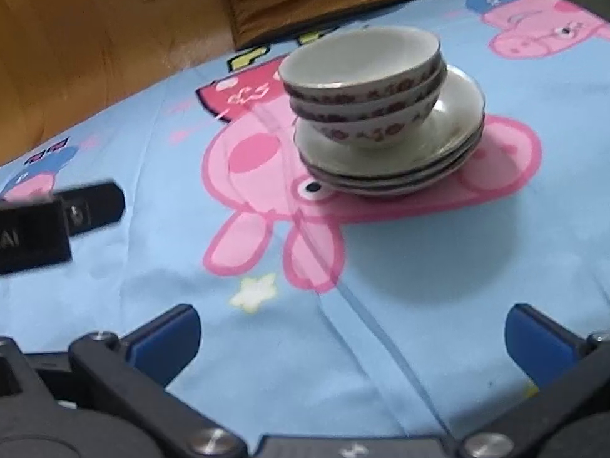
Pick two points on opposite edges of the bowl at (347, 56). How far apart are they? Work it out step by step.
Physical size ≈ 8.8 cm
Edge pixels: (280, 79), (440, 52)
Size in the image = √((440 − 280)² + (79 − 52)²) = 162 px
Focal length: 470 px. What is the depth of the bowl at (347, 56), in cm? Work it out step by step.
Distance = focal length × physical size / size in the image = 470 × 8.8 / 162 = 25.5 cm
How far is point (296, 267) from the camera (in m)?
0.25
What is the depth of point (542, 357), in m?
0.10
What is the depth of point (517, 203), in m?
0.25
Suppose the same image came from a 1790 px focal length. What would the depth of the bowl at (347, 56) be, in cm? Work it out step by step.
Distance = focal length × physical size / size in the image = 1790 × 8.8 / 162 = 97.2 cm
